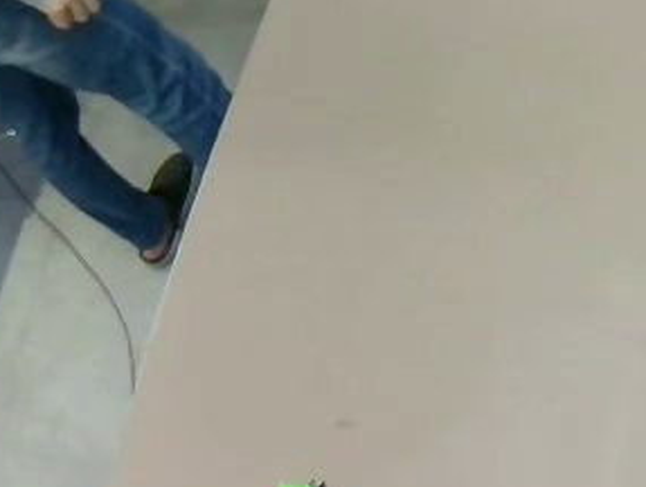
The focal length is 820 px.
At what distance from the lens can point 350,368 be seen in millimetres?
624

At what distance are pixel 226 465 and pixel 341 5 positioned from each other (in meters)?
0.450

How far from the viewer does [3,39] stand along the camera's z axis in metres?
1.154

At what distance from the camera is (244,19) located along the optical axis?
222.9 centimetres

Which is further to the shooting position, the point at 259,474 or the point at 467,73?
the point at 467,73

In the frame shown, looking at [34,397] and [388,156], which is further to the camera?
[34,397]

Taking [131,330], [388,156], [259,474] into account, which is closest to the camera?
[259,474]

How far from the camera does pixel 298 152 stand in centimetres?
72.9

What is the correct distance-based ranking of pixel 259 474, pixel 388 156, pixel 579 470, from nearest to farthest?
pixel 579 470
pixel 259 474
pixel 388 156

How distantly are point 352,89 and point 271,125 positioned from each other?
0.268 feet

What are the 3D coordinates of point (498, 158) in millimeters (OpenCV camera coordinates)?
(143, -70, 659)

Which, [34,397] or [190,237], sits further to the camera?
[34,397]

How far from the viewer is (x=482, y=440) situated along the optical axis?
0.565 m

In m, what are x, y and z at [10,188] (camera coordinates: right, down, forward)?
(-0.897, -0.154, 2.221)

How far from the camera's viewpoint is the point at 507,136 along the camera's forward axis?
0.664 m

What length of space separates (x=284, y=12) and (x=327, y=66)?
0.095 meters

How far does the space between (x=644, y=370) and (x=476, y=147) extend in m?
0.235

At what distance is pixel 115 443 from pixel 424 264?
4.304ft

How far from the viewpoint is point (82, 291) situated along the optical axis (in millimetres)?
1969

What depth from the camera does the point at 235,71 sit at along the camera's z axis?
2.150 m

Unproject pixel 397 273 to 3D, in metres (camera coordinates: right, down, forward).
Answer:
(0.058, 0.024, 0.646)

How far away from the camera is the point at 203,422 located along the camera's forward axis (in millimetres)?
646

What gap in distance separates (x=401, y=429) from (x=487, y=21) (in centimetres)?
37.9
